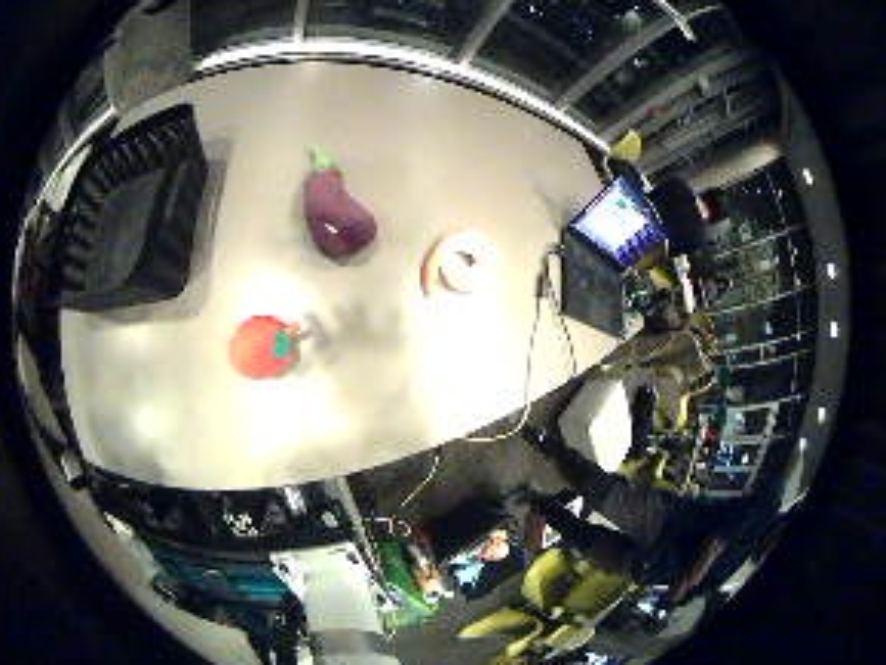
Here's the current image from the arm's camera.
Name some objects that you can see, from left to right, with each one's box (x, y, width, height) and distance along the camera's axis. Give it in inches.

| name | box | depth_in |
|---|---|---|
| red tomato | [230, 316, 67, 64] | 9.1 |
| purple eggplant | [304, 150, 73, 110] | 10.8 |
| tape roll | [423, 230, 71, 64] | 15.5 |
| laptop | [564, 175, 104, 162] | 23.9 |

